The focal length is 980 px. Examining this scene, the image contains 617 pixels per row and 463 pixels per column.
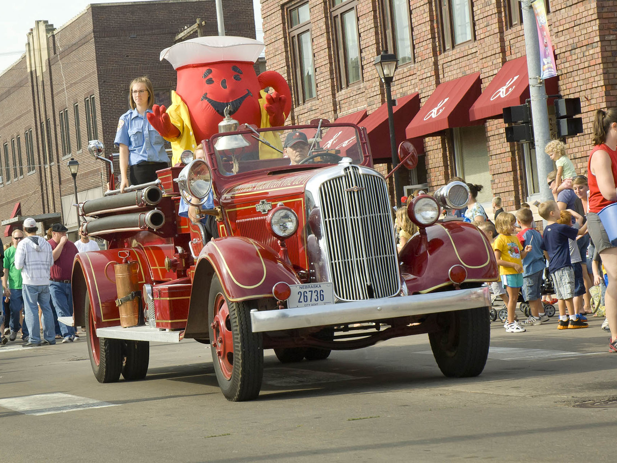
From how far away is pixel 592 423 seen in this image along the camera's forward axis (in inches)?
219

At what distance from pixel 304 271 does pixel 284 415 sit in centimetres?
126

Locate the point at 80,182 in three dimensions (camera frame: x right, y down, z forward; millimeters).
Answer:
(-9727, -2070, 41779)

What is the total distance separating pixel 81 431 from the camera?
672 centimetres

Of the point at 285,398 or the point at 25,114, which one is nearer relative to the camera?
the point at 285,398

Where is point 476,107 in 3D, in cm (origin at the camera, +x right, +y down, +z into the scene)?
(309, -228, 1803)

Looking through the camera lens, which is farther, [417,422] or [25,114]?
[25,114]

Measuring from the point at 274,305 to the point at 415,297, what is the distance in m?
1.04

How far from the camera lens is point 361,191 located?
7451 mm

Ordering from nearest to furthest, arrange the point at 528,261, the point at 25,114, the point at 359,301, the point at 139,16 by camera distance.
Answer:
the point at 359,301 < the point at 528,261 < the point at 139,16 < the point at 25,114

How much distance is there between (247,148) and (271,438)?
11.9 ft

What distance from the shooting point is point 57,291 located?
55.5ft

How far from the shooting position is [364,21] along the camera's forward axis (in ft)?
74.8

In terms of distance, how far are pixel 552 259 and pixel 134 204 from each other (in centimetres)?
524

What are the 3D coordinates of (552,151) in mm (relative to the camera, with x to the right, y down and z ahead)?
(3423, -1120, 13809)

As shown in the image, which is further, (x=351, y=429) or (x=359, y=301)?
(x=359, y=301)

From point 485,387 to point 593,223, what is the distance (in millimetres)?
2226

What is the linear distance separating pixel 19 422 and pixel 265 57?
68.6 ft

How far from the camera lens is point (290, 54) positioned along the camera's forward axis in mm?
26030

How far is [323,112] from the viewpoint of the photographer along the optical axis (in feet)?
82.3

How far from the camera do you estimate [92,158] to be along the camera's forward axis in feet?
127

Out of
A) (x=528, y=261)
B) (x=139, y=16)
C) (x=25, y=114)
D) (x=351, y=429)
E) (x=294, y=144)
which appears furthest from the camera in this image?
(x=25, y=114)

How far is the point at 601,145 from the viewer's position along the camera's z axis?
865cm
